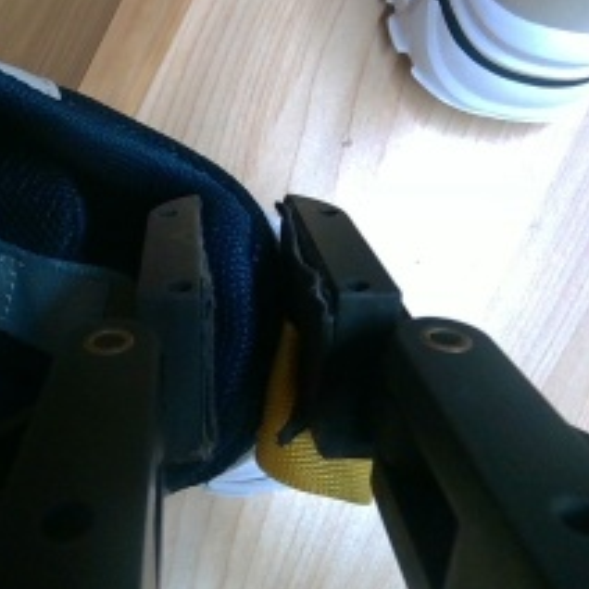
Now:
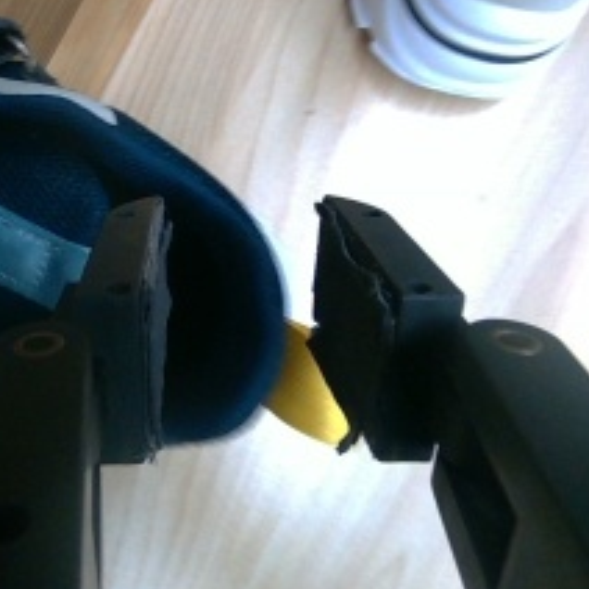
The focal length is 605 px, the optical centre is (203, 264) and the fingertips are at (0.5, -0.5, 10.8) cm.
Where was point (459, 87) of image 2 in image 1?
[505, 112]
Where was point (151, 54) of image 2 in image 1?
[177, 88]
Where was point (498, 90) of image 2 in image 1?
[547, 114]
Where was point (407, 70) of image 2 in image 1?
[449, 96]
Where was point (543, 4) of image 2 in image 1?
out of view
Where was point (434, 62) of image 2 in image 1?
[479, 86]
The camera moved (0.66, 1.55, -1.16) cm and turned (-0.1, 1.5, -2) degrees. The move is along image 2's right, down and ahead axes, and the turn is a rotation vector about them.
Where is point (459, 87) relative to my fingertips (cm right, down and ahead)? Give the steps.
In image 1: (505, 112)
Lens distortion: small
With the camera's turn undone = (505, 112) rotated by (0.1, -1.5, 2) degrees = (491, 123)
Parallax in y = 123 − 87 = 36 px
Pixels from centre = 123 − 264 = -141 px
Depth = (focal length × move down − pixels from centre × move ahead) ÷ parallax = (605 × 1.55 − (-141) × (-1.16)) ÷ 36 = (937.75 − 163.56) ÷ 36 = 774.19 ÷ 36 = 21.5 cm
Right of the camera = (x − centre x) × depth ÷ focal length = (459 − 203) × 21.5 ÷ 605 = 9.1 cm
Down from the camera = (y − centre y) × depth ÷ focal length = (87 − 264) × 21.5 ÷ 605 = -6.3 cm
Offset = (right, down, depth) − fingertips = (9.1, -6.3, 21.5) − (0.5, -0.5, 10.8) = (8.6, -5.8, 10.7) cm
Between the fingers? no
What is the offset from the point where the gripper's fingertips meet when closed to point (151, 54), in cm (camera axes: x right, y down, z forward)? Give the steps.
In image 1: (177, 88)
Lens distortion: small
With the camera's turn undone = (177, 88) rotated by (0.1, -1.5, 2) degrees = (167, 86)
Parallax in y = 86 − 54 = 32 px
Pixels from centre = 86 − 264 = -178 px
Depth = (focal length × move down − pixels from centre × move ahead) ÷ parallax = (605 × 1.55 − (-178) × (-1.16)) ÷ 32 = (937.75 − 206.48) ÷ 32 = 731.27 ÷ 32 = 22.9 cm
Right of the camera = (x − centre x) × depth ÷ focal length = (151 − 203) × 22.9 ÷ 605 = -2.0 cm
Down from the camera = (y − centre y) × depth ÷ focal length = (54 − 264) × 22.9 ÷ 605 = -7.9 cm
Offset = (right, down, depth) − fingertips = (-2.0, -7.9, 22.9) − (0.5, -0.5, 10.8) = (-2.5, -7.4, 12.1) cm
Between the fingers? no
